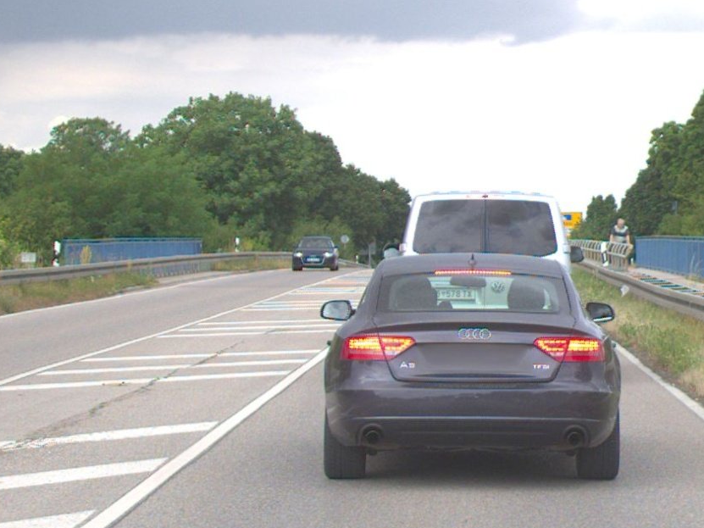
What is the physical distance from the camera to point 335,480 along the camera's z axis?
17882 millimetres

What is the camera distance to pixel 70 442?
2075 centimetres

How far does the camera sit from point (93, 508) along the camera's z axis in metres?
16.0

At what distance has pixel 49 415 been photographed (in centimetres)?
2365

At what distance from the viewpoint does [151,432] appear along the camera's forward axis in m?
21.7

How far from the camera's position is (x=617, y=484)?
1746cm

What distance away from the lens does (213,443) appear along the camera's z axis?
2067cm

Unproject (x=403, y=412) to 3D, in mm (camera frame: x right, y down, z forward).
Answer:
(303, 864, 16985)

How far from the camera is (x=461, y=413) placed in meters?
16.9

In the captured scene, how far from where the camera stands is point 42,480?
58.5ft

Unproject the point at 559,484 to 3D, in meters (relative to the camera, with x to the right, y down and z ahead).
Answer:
(1.25, 1.32, 17.46)

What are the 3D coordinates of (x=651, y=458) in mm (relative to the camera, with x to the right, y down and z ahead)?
(2016, 1299, 19479)
